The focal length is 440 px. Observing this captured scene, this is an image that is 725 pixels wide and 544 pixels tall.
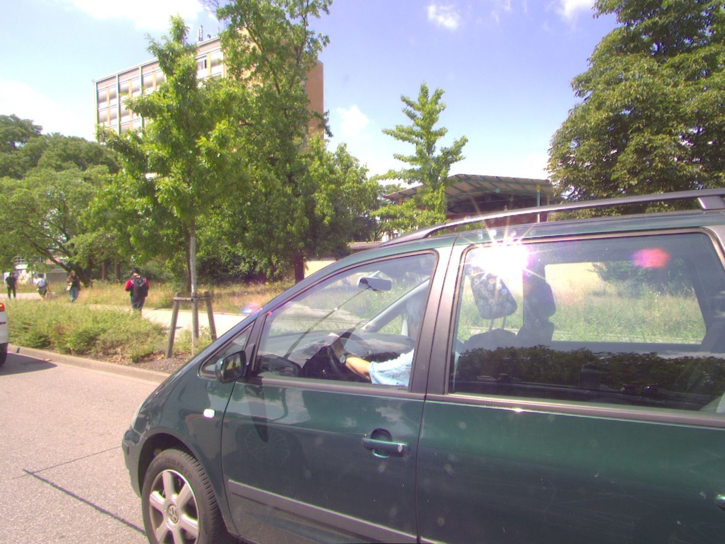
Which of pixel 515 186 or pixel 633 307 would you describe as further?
pixel 515 186

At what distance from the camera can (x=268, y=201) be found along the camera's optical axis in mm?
21410

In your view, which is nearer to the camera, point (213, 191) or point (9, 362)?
point (213, 191)

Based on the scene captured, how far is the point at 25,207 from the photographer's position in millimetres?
26607

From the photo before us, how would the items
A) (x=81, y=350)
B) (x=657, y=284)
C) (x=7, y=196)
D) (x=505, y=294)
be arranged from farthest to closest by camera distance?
(x=7, y=196)
(x=81, y=350)
(x=505, y=294)
(x=657, y=284)

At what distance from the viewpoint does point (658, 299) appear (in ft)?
4.29

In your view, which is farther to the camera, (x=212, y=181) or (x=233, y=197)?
(x=233, y=197)

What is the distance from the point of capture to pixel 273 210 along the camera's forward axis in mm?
19344

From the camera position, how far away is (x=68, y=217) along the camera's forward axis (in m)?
29.7

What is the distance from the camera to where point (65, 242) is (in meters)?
32.2

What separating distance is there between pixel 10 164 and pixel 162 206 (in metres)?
58.2

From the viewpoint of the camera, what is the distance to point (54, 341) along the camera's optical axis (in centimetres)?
1007

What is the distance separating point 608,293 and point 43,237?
1323 inches

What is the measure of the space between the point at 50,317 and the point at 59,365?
2.34m

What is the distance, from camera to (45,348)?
396 inches

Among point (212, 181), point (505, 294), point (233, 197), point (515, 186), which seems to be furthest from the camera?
point (515, 186)

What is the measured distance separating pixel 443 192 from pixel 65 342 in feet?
39.9

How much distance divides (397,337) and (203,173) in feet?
18.3

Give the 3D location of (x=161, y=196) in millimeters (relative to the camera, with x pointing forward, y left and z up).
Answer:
(7667, 3341, 1202)

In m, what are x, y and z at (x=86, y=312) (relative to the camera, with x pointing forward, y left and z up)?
(10.40, 6.23, -0.88)

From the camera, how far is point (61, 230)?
105 ft

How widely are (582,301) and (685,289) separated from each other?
1.02 ft

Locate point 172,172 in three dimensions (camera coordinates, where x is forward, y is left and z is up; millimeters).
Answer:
(7865, 3253, 1649)
